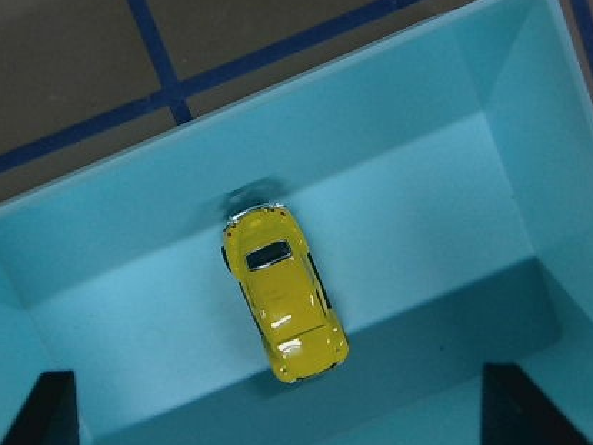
The distance between the lens and the yellow beetle car @ (266, 249) is 35.9 centimeters.
